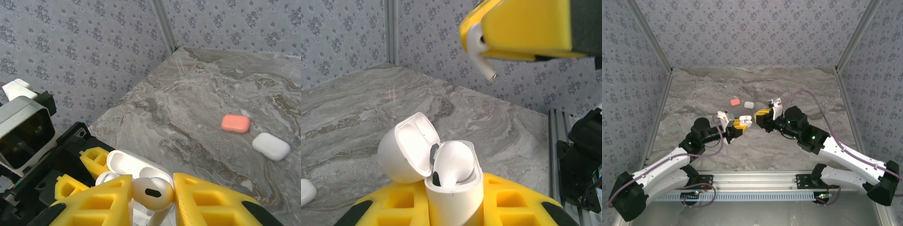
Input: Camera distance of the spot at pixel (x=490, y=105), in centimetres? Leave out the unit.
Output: 64.1
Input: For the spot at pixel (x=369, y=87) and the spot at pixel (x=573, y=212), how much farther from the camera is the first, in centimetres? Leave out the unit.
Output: 26.9
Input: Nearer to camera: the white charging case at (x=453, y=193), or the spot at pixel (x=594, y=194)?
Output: white charging case at (x=453, y=193)
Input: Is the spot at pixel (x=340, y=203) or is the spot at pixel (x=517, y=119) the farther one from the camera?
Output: spot at pixel (x=517, y=119)
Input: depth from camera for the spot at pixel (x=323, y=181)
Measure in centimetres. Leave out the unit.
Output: 31.6
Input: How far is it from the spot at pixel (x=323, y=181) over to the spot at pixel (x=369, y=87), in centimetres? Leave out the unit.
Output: 36.5
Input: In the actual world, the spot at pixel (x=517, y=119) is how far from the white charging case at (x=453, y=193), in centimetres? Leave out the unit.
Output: 57.2
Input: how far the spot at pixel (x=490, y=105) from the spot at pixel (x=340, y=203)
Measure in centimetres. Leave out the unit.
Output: 49.7
